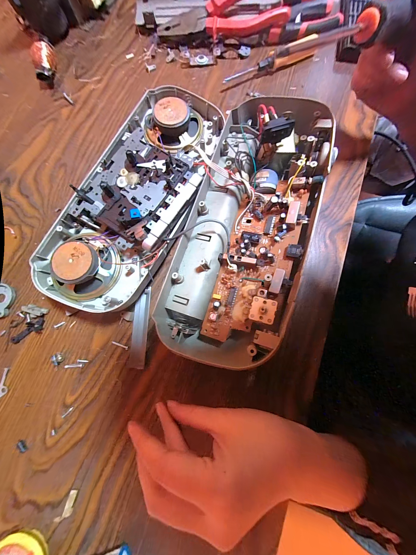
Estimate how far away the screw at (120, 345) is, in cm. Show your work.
Opposite edges: (111, 342), (128, 348)
Actual size ≈ 2.1 cm
Apparent size = √((128 - 111)² + (348 - 342)²) = 18 px
Focal length ≈ 200 px
Distance = focal length · actual size / apparent size = 200 · 2.1 / 18 = 23.3 cm
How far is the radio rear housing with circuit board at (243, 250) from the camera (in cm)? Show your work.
Opposite edges: (289, 97), (208, 365)
Actual size ≈ 30.2 cm
Apparent size = √((289 - 208)² + (365 - 97)²) = 280 px
Distance = focal length · actual size / apparent size = 200 · 30.2 / 280 = 21.6 cm
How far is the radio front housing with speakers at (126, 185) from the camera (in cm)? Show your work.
Opposite edges: (190, 91), (68, 307)
Actual size ≈ 29.4 cm
Apparent size = √((190 - 68)² + (307 - 91)²) = 248 px
Distance = focal length · actual size / apparent size = 200 · 29.4 / 248 = 23.7 cm
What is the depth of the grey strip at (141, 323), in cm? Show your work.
Opposite edges: (145, 288), (138, 369)
Actual size ≈ 9.2 cm
Apparent size = √((145 - 138)² + (369 - 288)²) = 81 px
Distance = focal length · actual size / apparent size = 200 · 9.2 / 81 = 22.7 cm
